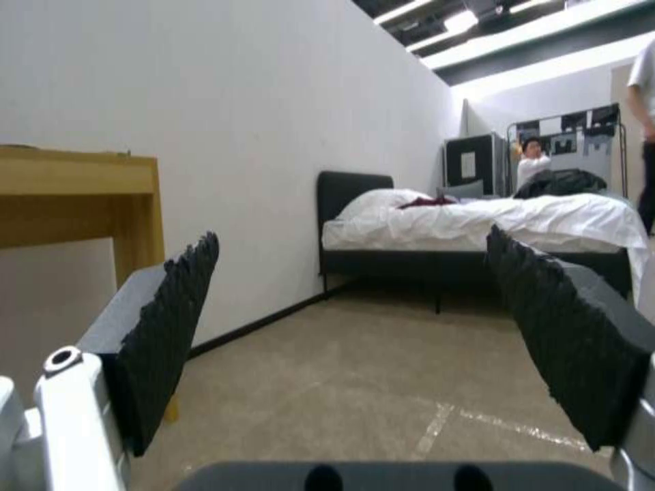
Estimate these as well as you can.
the spot at pixel column 303, row 183 depth from viewpoint (meters): 2.64
depth to the spot at pixel column 102, row 179 (meters): 1.15
nearer of the spot at pixel column 508, row 347 and the spot at pixel column 304, row 213: spot at pixel column 508, row 347
the spot at pixel column 584, row 147 z distance from camera (meters): 4.86
distance from camera to the spot at pixel column 566, row 134 (meters): 5.00
the spot at pixel column 441, row 168 camera range (meters): 5.59
